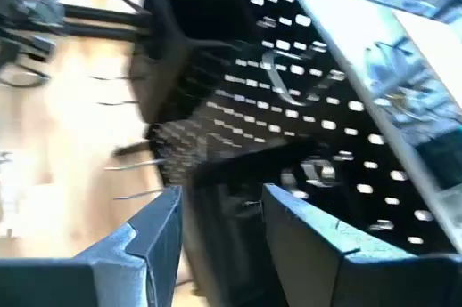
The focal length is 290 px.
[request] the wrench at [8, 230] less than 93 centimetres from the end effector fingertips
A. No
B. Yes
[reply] B
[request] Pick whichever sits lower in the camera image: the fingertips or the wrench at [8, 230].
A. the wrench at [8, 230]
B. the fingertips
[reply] A
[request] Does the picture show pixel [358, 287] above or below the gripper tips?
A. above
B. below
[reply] B
